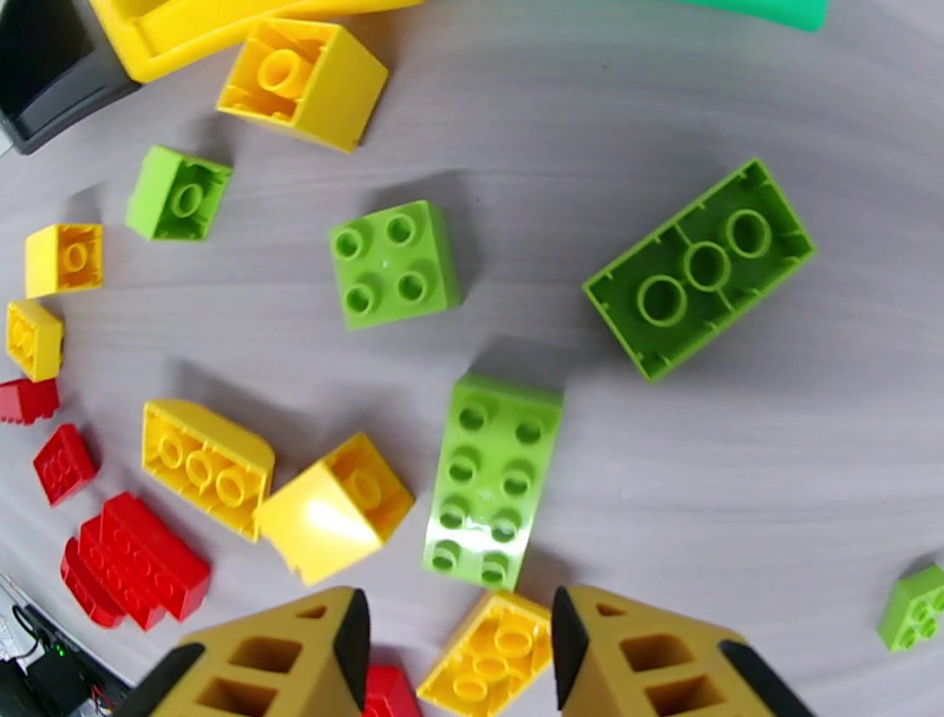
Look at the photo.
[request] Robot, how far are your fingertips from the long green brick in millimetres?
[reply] 47
